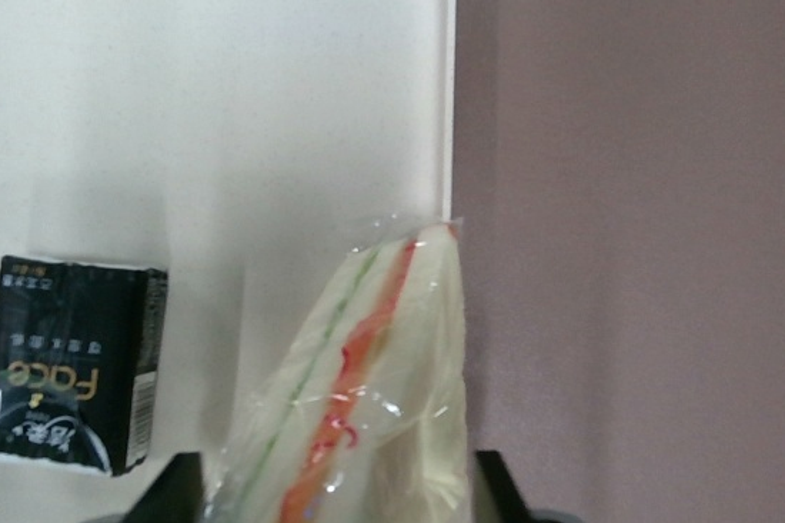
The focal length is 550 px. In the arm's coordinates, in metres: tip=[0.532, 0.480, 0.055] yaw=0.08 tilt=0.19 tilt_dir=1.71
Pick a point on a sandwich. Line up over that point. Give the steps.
Sandwich: at (343, 416)
Where the gripper would land: (342, 464)
Gap right in the image ≈ 0.000 m
Gap up in the image ≈ 0.013 m
Image right, in the arm's axes = (cos(yaw), sin(yaw)) = (cos(0.08), sin(0.08)) = (0.997, 0.080)
Image up, in the arm's axes = (-sin(yaw), cos(yaw)) = (-0.080, 0.997)
Move = gap right · image right + gap up · image up = 0.000 · (0.997, 0.080) + 0.013 · (-0.080, 0.997) = (-0.001, 0.013) m
Target = tip + move = (0.532, 0.480) + (-0.001, 0.013) = (0.531, 0.493) m
Distance to move = √((-0.001)² + 0.013²) = 0.013 m
Lined up before moving (within 0.02 m)? 0.013 < 0.02, so yes
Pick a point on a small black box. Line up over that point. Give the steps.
Small black box: at (70, 366)
Where the gripper would land: (342, 464)
Gap right in the image ≈ -0.097 m
Gap up in the image ≈ 0.025 m
Image right, in the arm's axes = (cos(yaw), sin(yaw)) = (cos(0.08), sin(0.08)) = (0.997, 0.080)
Image up, in the arm's axes = (-sin(yaw), cos(yaw)) = (-0.080, 0.997)
Move = gap right · image right + gap up · image up = -0.097 · (0.997, 0.080) + 0.025 · (-0.080, 0.997) = (-0.099, 0.017) m
Target = tip + move = (0.532, 0.480) + (-0.099, 0.017) = (0.433, 0.497) m
Distance to move = √((-0.099)² + 0.017²) = 0.100 m
Lined up before moving (within 0.02 m)? 0.100 ≥ 0.02, so no
